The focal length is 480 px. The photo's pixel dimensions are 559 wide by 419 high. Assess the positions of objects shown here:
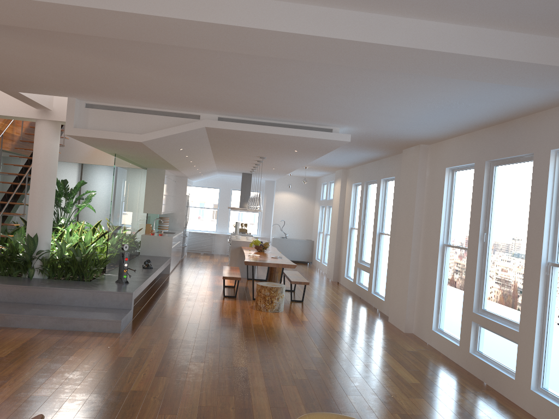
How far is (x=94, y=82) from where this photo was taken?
188 inches

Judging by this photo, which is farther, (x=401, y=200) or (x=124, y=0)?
(x=401, y=200)

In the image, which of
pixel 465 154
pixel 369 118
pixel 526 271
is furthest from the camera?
pixel 465 154

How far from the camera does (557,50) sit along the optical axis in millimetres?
2972

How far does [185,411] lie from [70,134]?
358cm

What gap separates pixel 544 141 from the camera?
4370 millimetres

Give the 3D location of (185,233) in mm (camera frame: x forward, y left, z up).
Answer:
(13775, 2664, -691)

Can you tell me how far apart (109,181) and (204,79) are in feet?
24.5

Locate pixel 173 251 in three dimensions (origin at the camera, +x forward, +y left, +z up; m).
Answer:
(11.04, 2.41, -0.96)

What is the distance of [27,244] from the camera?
6706mm

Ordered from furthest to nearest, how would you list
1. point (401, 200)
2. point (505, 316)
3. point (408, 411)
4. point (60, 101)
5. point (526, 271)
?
point (401, 200), point (60, 101), point (505, 316), point (526, 271), point (408, 411)

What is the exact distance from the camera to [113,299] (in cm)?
624

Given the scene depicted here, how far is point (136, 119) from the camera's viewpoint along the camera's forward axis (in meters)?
5.89

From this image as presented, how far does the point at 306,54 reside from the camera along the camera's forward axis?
3.15 metres

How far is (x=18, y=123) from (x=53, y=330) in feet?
17.8

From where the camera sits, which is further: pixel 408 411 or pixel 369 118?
pixel 369 118

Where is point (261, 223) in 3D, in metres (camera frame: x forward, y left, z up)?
(15.88, 0.60, -0.46)

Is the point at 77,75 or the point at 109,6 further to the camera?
the point at 77,75

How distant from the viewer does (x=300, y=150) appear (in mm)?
7306

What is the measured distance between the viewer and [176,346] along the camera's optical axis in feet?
17.6

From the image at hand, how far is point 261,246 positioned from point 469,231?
16.6ft

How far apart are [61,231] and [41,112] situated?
352cm

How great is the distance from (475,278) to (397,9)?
3.55 m
